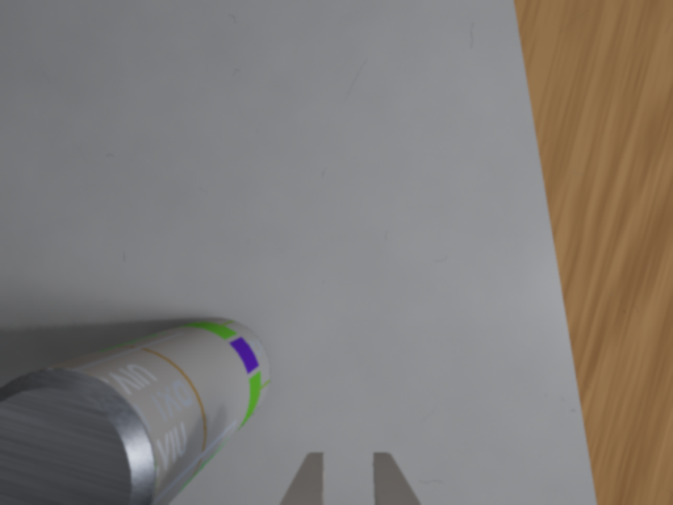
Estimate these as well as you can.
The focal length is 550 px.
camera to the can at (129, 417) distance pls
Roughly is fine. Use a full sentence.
Seen from the camera, the can at (129, 417) lies at a depth of 0.14 metres.
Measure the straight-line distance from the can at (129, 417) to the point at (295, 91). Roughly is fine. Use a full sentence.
The segment joining the can at (129, 417) and the point at (295, 91) has a length of 0.18 metres.
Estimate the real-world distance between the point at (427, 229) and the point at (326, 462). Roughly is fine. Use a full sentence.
The straight-line distance between the point at (427, 229) and the point at (326, 462) is 0.12 metres.
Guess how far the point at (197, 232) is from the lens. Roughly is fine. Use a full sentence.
The range from the camera to the point at (197, 232) is 0.27 metres.
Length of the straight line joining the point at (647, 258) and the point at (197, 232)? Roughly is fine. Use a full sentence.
From the point at (647, 258) to the point at (197, 232) it is 0.21 metres.
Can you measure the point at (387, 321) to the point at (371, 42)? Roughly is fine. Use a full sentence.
A straight line from the point at (387, 321) to the point at (371, 42) would be 0.13 metres long.
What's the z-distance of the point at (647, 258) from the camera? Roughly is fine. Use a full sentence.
The point at (647, 258) lies at roughly 0.25 metres from the camera.
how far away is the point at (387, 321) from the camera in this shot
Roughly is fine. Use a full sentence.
The z-distance from the camera to the point at (387, 321) is 0.26 metres.
